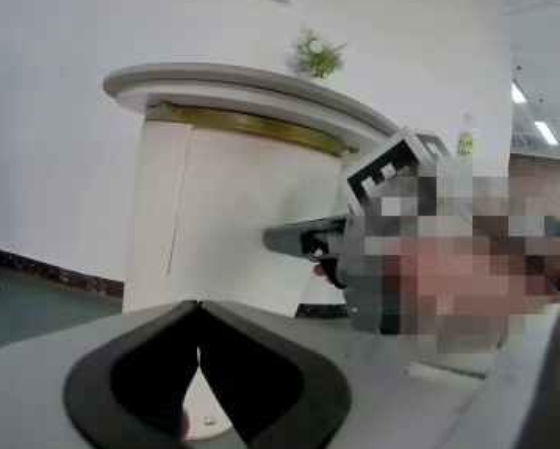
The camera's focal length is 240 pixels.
The depth of the spot at column 241, row 71 is 18 centimeters.
Compared with the spot at column 329, row 93, the spot at column 41, row 144 is farther from the lens by 30 centimeters.
Measured from the camera, the spot at column 99, row 307 is 73 centimeters away.
The spot at column 399, row 68 has a depth from the camera of 94 centimeters.
